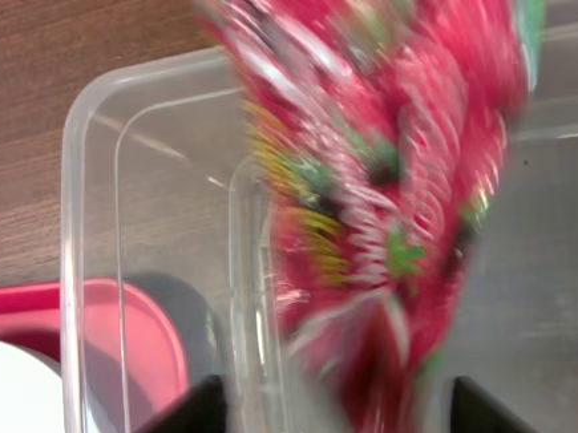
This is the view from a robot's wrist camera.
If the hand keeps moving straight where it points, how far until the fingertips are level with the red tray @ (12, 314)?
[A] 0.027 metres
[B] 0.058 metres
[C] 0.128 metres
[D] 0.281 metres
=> [C] 0.128 metres
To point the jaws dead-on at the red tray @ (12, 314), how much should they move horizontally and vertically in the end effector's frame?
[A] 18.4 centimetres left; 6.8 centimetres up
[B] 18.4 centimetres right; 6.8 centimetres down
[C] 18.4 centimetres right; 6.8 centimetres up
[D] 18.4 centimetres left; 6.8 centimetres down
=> [D] 18.4 centimetres left; 6.8 centimetres down
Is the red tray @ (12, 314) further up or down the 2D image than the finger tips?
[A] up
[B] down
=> [A] up
